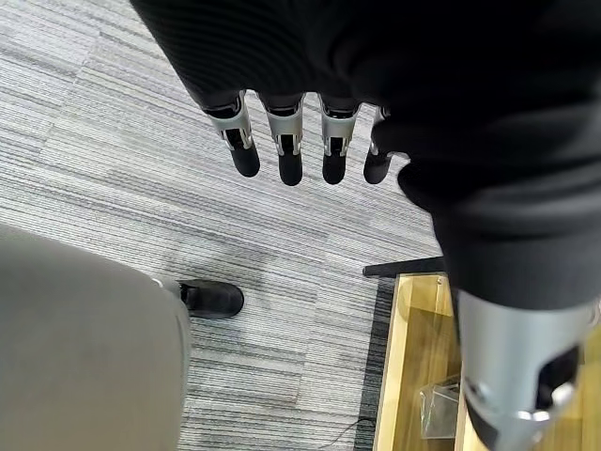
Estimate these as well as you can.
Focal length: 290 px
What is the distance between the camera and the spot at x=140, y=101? 56.3 cm
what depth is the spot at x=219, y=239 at 56.9 cm
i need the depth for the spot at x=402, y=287 56.2 cm
